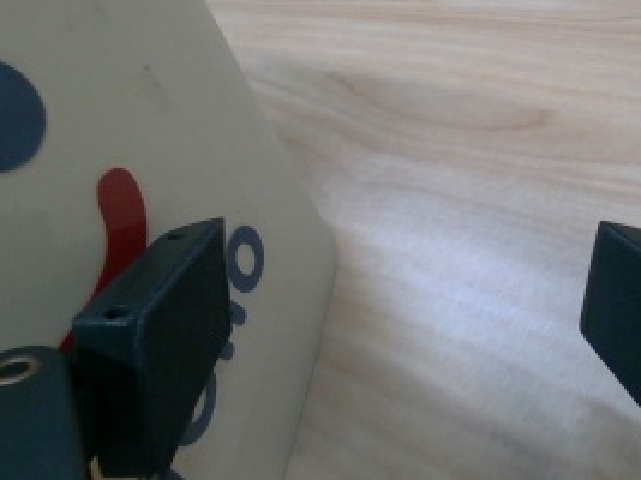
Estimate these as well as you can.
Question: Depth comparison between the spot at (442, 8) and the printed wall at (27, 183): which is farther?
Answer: Looks like the spot at (442, 8).

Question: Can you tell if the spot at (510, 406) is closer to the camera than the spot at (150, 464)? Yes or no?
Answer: No

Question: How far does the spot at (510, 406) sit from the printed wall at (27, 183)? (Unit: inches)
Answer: roughly 4.4 in

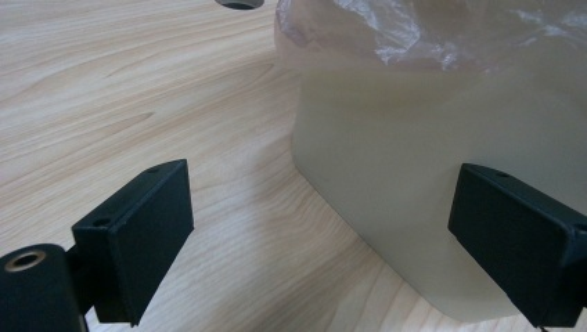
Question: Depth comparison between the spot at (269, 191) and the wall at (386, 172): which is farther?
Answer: Looks like the spot at (269, 191).

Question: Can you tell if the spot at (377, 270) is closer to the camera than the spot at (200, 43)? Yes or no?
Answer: Yes

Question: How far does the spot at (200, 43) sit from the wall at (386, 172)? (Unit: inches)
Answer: roughly 7.5 in

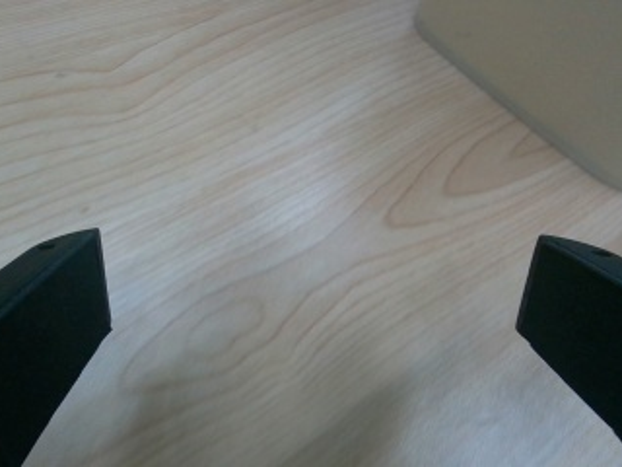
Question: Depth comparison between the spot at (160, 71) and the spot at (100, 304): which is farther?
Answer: Looks like the spot at (160, 71).

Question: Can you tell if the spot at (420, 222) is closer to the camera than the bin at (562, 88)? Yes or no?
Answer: Yes

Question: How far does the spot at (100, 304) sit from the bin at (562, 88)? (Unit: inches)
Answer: roughly 7.3 in

